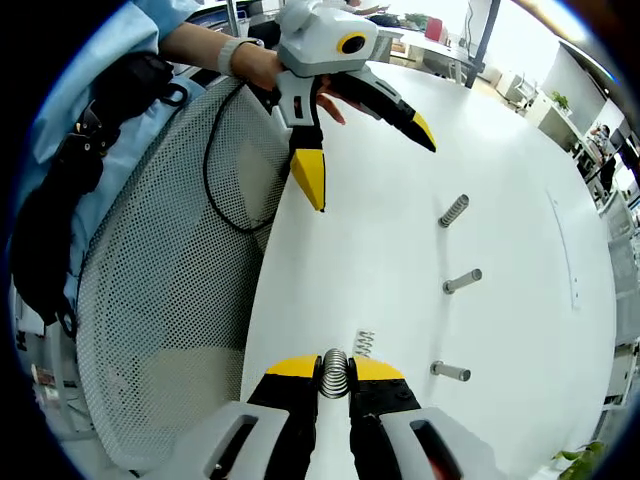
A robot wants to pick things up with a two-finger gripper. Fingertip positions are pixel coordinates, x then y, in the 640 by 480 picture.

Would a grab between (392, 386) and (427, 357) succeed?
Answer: No

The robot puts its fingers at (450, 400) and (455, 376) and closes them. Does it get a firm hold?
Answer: No

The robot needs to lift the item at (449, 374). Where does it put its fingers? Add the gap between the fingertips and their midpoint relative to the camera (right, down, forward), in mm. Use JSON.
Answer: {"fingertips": [[438, 381], [460, 361]], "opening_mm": 31, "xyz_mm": [119, 114, 162]}

